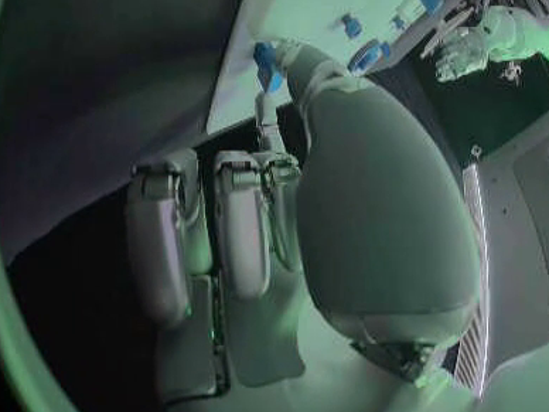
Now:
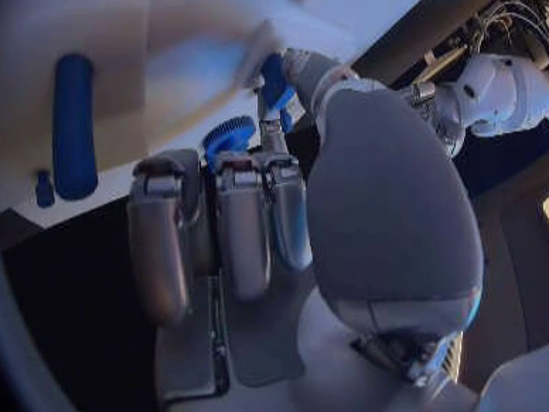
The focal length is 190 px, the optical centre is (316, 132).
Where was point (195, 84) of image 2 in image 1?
[392, 3]
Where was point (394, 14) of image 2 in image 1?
out of view
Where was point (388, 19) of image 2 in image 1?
out of view
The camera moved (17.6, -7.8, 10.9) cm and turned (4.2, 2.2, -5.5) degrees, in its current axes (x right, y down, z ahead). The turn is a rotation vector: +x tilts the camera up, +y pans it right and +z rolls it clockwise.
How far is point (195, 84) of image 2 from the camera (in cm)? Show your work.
In image 1: (392, 3)
Lens distortion: too large to triangulate
Estimated depth: about 10.8 cm
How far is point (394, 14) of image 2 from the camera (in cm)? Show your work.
In image 1: out of view, so can't triangulate
Estimated depth: about 17.6 cm
